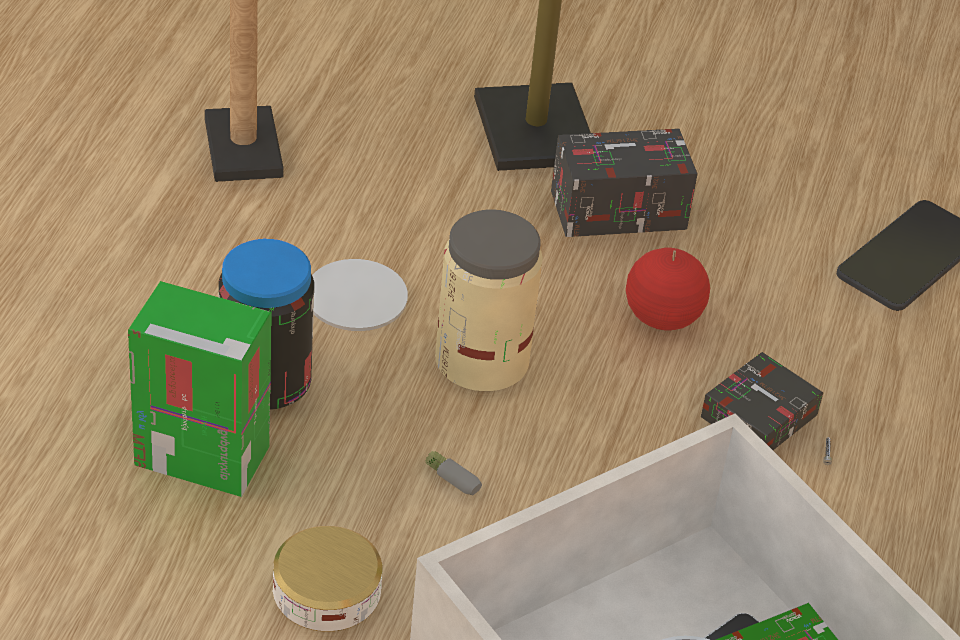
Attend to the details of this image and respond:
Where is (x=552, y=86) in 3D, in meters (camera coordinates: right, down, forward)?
(0.074, -0.237, 2.173)

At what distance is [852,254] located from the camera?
202.9 cm

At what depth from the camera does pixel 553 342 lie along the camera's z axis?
1918 mm

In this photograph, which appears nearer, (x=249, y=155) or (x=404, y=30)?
(x=249, y=155)

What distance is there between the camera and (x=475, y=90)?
2.162 metres

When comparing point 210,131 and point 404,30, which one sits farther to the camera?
point 404,30

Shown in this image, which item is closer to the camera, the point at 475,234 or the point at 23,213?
the point at 475,234

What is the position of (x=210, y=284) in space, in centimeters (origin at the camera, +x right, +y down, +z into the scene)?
(-24.4, -3.2, 193.9)

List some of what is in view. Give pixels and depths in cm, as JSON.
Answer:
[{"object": "phone", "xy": [905, 256], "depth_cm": 203.0}]

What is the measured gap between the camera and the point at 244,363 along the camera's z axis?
165.6 centimetres

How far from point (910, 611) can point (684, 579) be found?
215 millimetres

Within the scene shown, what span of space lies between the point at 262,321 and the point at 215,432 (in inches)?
4.01

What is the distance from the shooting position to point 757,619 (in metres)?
1.697

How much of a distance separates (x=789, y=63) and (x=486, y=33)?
1.055ft

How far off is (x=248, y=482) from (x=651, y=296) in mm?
399

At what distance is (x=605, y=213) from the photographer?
2.013 meters

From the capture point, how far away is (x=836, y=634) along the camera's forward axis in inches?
65.47

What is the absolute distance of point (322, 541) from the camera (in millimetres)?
1679
